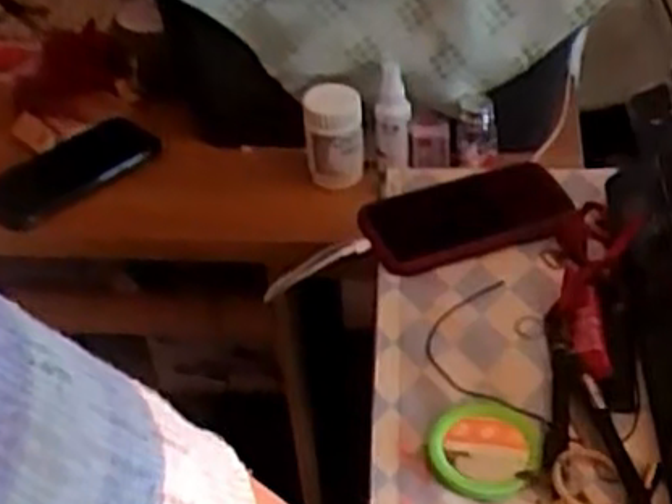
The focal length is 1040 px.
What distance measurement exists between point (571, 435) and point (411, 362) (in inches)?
4.78

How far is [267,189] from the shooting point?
106.2 cm

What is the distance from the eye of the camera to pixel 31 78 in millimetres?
1267

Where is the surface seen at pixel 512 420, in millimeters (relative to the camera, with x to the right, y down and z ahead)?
(110, 105, 637)

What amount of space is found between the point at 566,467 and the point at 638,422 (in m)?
0.069

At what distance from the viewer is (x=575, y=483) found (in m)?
0.599

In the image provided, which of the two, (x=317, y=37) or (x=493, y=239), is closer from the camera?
(x=493, y=239)

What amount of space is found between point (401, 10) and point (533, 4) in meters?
0.127

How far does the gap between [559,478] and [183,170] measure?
2.028 ft

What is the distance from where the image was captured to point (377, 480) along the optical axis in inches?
24.28

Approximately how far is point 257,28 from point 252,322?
0.344 metres

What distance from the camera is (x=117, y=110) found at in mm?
1185

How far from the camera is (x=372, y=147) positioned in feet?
3.522

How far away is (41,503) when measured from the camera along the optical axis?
27.6 cm

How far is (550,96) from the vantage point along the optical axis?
1.005 m

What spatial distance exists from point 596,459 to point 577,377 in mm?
64

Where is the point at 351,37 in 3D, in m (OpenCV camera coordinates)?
(0.017, -0.208, 1.024)

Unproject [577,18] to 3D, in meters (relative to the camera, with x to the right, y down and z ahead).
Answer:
(0.227, -0.220, 0.958)

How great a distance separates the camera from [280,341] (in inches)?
47.13
